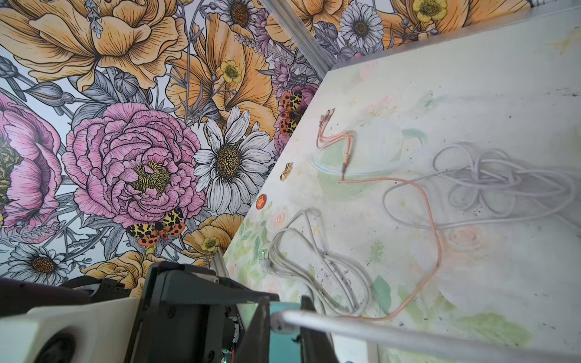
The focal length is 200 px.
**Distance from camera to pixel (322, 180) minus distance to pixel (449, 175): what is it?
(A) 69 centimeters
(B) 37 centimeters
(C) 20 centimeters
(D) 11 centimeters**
C

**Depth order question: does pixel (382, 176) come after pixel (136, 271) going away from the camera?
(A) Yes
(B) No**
B

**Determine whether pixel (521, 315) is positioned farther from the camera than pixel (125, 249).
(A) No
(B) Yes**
A

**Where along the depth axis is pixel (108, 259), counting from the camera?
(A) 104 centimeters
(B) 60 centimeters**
B

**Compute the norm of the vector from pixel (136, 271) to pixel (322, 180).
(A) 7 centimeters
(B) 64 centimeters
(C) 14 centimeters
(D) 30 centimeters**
B

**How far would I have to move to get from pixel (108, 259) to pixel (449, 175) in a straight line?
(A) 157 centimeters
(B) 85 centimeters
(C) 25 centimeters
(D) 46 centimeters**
B

